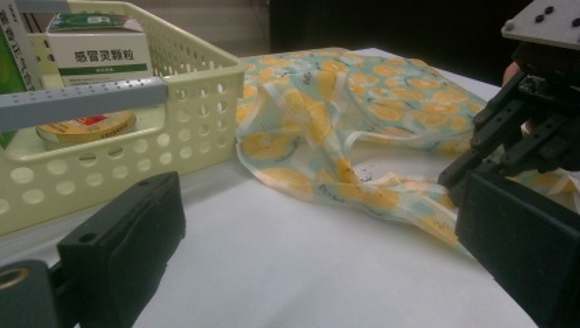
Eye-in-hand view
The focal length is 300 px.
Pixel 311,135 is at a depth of 25.0 centimeters.
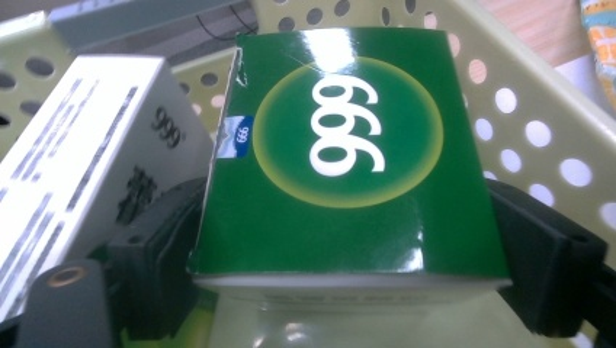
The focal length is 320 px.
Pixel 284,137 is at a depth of 8.4 centimeters.
